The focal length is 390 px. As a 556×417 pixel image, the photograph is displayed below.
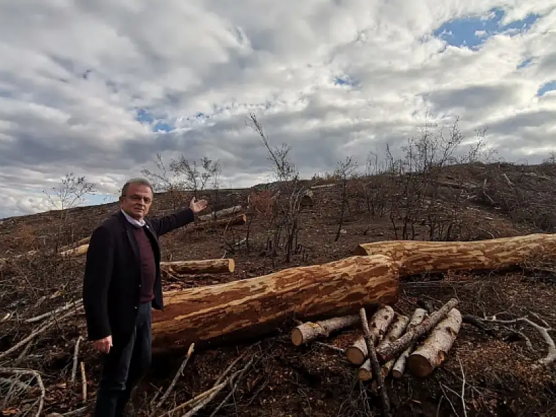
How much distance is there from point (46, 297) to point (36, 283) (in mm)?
749

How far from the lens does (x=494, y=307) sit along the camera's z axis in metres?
4.80

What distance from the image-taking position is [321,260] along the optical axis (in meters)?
6.46

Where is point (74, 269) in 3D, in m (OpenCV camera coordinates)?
(-3.36, 1.01, 6.39)

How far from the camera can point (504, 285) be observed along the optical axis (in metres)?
5.61

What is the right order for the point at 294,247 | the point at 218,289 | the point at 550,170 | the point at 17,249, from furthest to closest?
the point at 550,170
the point at 17,249
the point at 294,247
the point at 218,289

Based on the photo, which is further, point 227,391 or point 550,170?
point 550,170

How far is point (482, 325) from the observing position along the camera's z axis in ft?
14.0

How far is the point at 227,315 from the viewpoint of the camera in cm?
384

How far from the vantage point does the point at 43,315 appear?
178 inches

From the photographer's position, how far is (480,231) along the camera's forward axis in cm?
804

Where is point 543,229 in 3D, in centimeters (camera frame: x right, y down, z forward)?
(652, 53, 968)

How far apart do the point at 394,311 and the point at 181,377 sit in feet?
8.22

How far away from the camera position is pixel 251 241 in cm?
830

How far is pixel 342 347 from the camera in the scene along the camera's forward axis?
3.75m

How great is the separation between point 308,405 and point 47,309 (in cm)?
363

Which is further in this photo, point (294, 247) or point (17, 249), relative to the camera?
point (17, 249)

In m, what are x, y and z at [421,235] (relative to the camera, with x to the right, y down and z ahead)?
(3.16, 0.59, 8.65)

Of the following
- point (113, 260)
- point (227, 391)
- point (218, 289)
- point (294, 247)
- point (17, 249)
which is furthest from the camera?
point (17, 249)

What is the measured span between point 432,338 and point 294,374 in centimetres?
133

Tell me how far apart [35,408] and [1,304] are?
3.04m

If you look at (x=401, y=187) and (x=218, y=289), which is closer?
(x=218, y=289)

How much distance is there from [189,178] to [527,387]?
10.1 m
